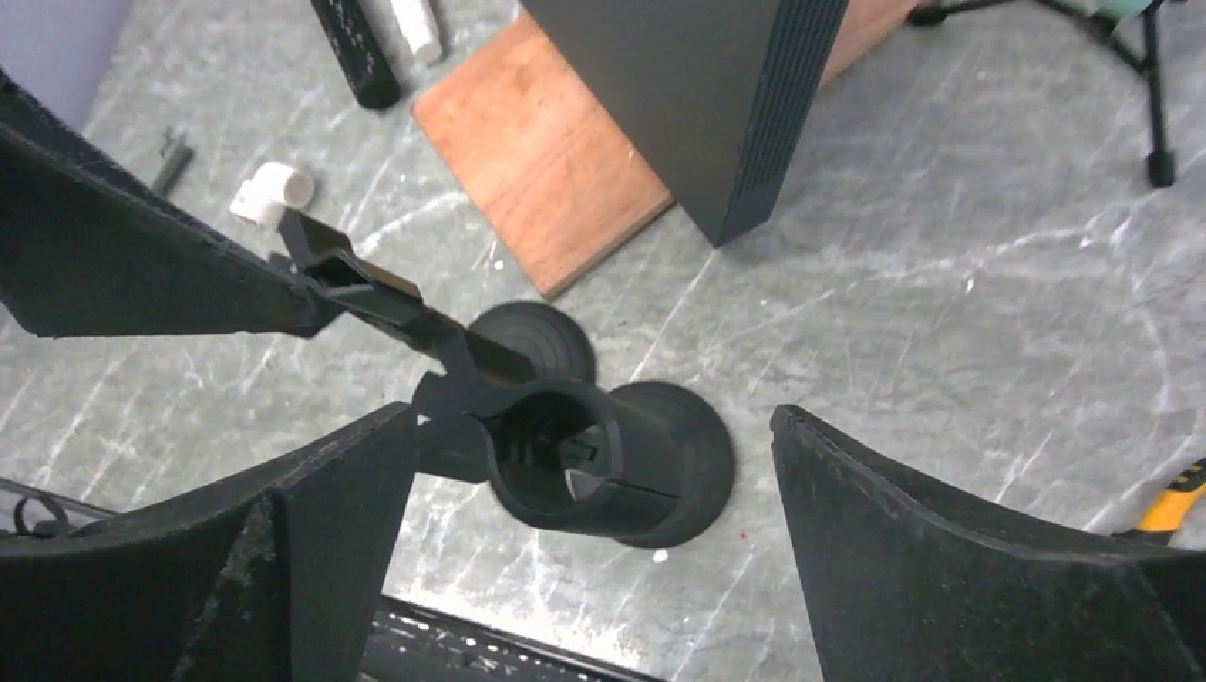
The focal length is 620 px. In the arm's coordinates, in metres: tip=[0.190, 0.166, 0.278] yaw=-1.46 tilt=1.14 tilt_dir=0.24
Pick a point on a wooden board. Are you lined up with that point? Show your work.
Wooden board: pixel (563, 185)
Going straight down, the gripper lands at: (618, 426)
Offset right in the image ≈ -0.108 m
Offset up in the image ≈ 0.209 m
Image right, in the arm's axes = (cos(yaw), sin(yaw)) = (cos(-1.46), sin(-1.46)) = (0.111, -0.994)
Image up, in the arm's axes = (-sin(yaw), cos(yaw)) = (0.994, 0.111)
Move = offset right × image right + offset up × image up = -0.108 × (0.111, -0.994) + 0.209 × (0.994, 0.111) = (0.196, 0.131) m
Target = tip + move = (0.190, 0.166) + (0.196, 0.131) = (0.386, 0.297) m
Distance to move = √(0.196² + 0.131²) = 0.236 m
Lined up (within 0.02 m)? 0.236 ≥ 0.02, so no
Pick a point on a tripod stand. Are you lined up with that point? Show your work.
Tripod stand: pixel (1162, 171)
Going straight down, the gripper lands at: (618, 426)
Offset right in the image ≈ 0.274 m
Offset up in the image ≈ 0.172 m
Image right, in the arm's axes = (cos(yaw), sin(yaw)) = (cos(-1.46), sin(-1.46)) = (0.111, -0.994)
Image up, in the arm's axes = (-sin(yaw), cos(yaw)) = (0.994, 0.111)
Move = offset right × image right + offset up × image up = 0.274 × (0.111, -0.994) + 0.172 × (0.994, 0.111) = (0.201, -0.253) m
Target = tip + move = (0.190, 0.166) + (0.201, -0.253) = (0.391, -0.087) m
Distance to move = √(0.201² + (-0.253)²) = 0.323 m
Lined up (within 0.02 m)? 0.323 ≥ 0.02, so no
